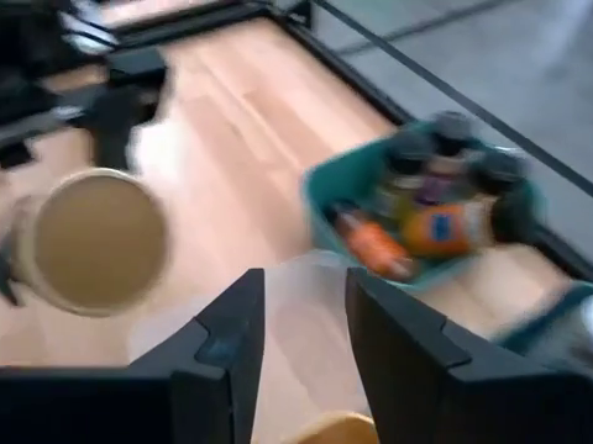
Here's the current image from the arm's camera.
Q: depth from camera for pixel <9, 270>
Answer in cm.
A: about 17.0cm
Q: Camera-wise, pixel <437, 246> or pixel <136, 215>, which is closer?
A: pixel <136, 215>
Q: In terms of distance from the camera, by what margin does pixel <337, 28> exceed pixel <141, 190> (cm)?
A: about 234.6cm
Q: How far does the camera sit from pixel <281, 410> (cm)?
A: about 33.9cm
Q: In this picture, how far from the camera is pixel <494, 216> (cm)?
A: about 34.4cm
Q: I need the actual distance from pixel <136, 215> to pixel <281, 410>, not the on-screen one. Answer in cm.
A: about 24.2cm
